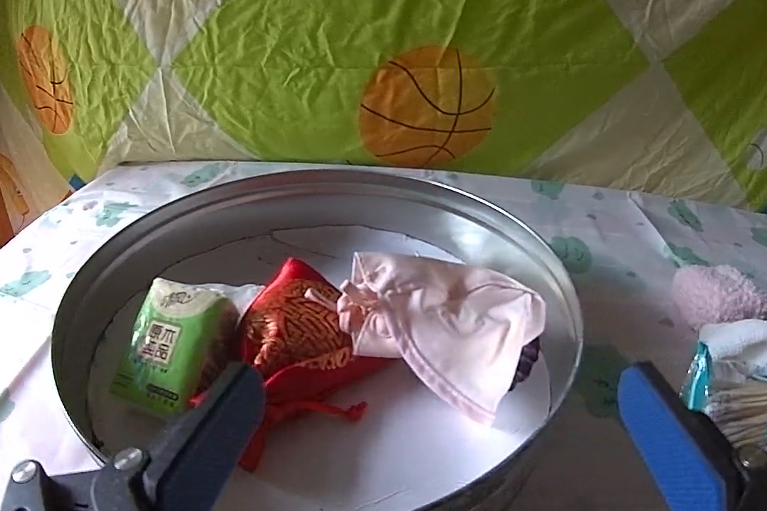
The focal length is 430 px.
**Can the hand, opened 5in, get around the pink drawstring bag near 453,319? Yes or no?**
Yes

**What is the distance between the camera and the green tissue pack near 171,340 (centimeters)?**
Close to 17.1cm.

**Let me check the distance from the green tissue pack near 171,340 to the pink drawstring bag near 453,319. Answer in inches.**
Best guess: 5.4in.

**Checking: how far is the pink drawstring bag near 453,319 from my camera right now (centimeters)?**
Depth: 20.1cm.

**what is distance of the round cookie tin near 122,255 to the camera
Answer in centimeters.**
That's 21.7cm.

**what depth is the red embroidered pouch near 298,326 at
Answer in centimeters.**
19.5cm from the camera.

